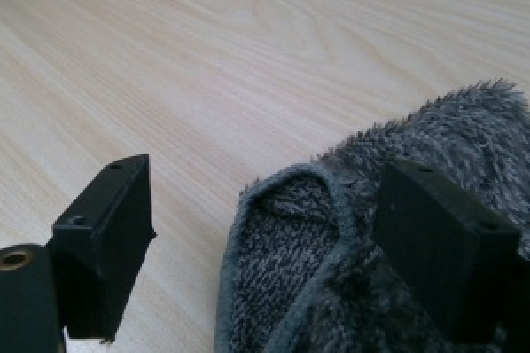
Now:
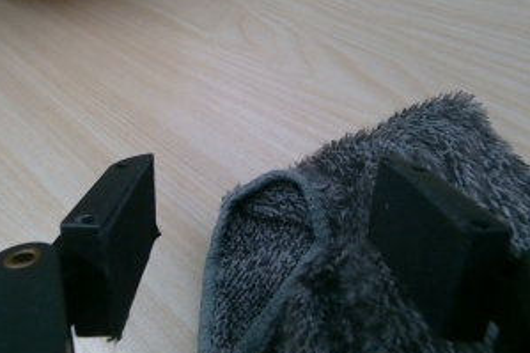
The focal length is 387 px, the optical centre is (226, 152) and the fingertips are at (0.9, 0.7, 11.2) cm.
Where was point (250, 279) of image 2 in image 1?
[270, 280]
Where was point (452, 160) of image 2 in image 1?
[492, 154]
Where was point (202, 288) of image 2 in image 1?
[219, 290]
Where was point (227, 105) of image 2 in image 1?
[242, 93]
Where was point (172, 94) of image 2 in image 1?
[183, 81]
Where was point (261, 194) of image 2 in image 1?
[282, 189]
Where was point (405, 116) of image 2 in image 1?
[439, 105]
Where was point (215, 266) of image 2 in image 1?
[232, 267]
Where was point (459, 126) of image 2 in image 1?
[500, 117]
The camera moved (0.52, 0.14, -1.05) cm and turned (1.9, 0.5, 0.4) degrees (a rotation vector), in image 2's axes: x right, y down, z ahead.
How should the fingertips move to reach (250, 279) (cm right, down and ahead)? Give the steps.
Same point in image 1: (270, 280)
Lens distortion: small
With the camera's turn undone = (270, 280) rotated by (-1.9, -0.5, -0.4) degrees = (268, 294)
Parallax in x = 268 - 250 = 18 px
Pixels from centre = 268 - 226 = 42 px
Depth = (focal length * move right - pixels from centre * move ahead) / parallax = (387 * 0.52 - 42 * (-1.05)) / 18 = (201.24 - (-44.1)) / 18 = 245.34 / 18 = 13.6 cm
Right of the camera = (x - centre x) * depth / focal length = (250 - 226) * 13.6 / 387 = 0.8 cm
Down from the camera = (y - centre y) * depth / focal length = (279 - 152) * 13.6 / 387 = 4.5 cm
Offset = (right, down, depth) - fingertips = (0.8, 4.5, 13.6) - (0.9, 0.7, 11.2) = (-0.1, 3.8, 2.4) cm
Between the fingers? no
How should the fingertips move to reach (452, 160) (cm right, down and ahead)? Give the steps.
Same point in image 1: (492, 154)
Lens distortion: small
With the camera's turn undone = (492, 154) rotated by (-1.9, -0.5, -0.4) degrees = (487, 165)
Parallax in x = 487 - 452 = 35 px
Pixels from centre = 487 - 226 = 261 px
Depth = (focal length * move right - pixels from centre * move ahead) / parallax = (387 * 0.52 - 261 * (-1.05)) / 35 = (201.24 - (-274.05)) / 35 = 475.29 / 35 = 13.6 cm
Right of the camera = (x - centre x) * depth / focal length = (452 - 226) * 13.6 / 387 = 7.9 cm
Down from the camera = (y - centre y) * depth / focal length = (160 - 152) * 13.6 / 387 = 0.3 cm
Offset = (right, down, depth) - fingertips = (7.9, 0.3, 13.6) - (0.9, 0.7, 11.2) = (7.0, -0.4, 2.4) cm
Between the fingers? no
